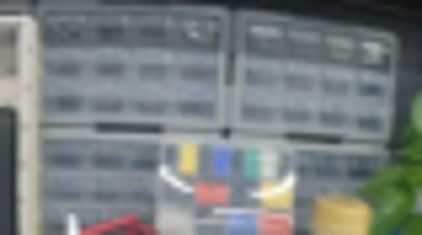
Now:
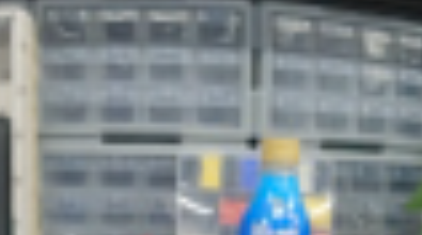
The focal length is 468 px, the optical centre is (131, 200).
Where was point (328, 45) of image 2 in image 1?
[296, 49]
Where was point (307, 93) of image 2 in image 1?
[275, 91]
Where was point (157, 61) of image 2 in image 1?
[144, 61]
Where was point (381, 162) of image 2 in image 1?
[340, 153]
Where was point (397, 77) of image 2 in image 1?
[359, 78]
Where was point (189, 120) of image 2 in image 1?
[171, 112]
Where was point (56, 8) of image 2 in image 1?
[56, 13]
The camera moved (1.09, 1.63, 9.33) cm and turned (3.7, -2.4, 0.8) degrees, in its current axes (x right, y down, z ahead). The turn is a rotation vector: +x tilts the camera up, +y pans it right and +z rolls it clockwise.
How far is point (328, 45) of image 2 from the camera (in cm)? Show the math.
Same point in image 1: (296, 49)
Lens distortion: too large to triangulate
Depth ≈ 55.3 cm
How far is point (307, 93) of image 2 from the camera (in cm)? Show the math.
Same point in image 1: (275, 91)
Lens distortion: too large to triangulate
Depth ≈ 56.9 cm
